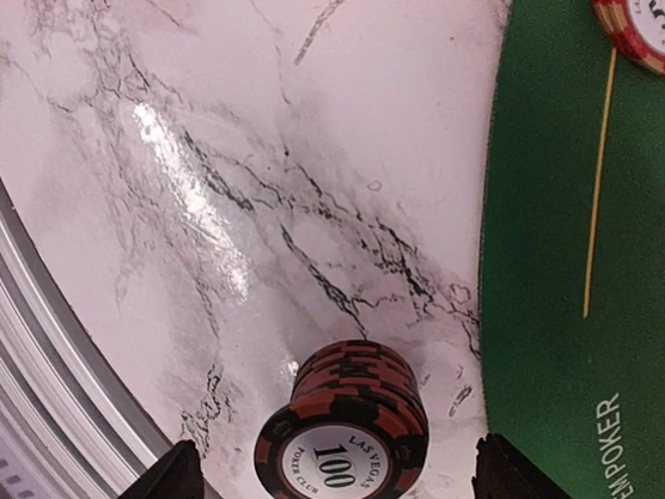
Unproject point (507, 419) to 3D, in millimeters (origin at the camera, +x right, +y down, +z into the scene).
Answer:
(60, 58, 124)

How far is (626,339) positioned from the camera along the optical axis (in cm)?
11.7

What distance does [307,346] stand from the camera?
4.84 inches

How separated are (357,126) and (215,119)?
1.57 inches

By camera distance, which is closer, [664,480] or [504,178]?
[504,178]

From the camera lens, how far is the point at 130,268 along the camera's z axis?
4.74 inches

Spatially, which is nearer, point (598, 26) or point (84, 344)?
point (598, 26)

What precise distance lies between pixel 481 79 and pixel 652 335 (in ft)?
0.36

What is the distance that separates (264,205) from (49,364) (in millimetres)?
110

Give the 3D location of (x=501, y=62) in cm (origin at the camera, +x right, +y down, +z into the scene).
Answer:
(4.8, -5.3, 10.2)

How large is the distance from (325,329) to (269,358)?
0.02 m

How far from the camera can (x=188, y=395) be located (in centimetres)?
12.9

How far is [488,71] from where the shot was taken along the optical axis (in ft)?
0.34

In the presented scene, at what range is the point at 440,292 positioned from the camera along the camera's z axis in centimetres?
11.8

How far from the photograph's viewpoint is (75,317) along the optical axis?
0.411ft

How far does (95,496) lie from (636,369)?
236 millimetres

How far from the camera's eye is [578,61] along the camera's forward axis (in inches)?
3.95

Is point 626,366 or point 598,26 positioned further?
point 626,366

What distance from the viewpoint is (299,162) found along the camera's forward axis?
0.11 metres

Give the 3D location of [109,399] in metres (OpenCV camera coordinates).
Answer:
(-0.084, 0.056, 0.132)

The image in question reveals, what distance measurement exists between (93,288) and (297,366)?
0.07m
